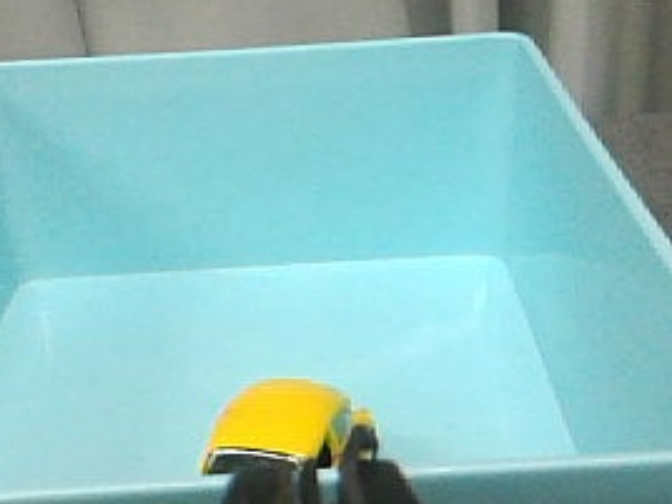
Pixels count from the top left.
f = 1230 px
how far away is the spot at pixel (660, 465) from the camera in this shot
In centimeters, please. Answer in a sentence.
That's 23.3 cm.
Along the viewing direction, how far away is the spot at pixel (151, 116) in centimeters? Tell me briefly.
51.9 cm or so.
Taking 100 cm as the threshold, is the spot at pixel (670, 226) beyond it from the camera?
nope
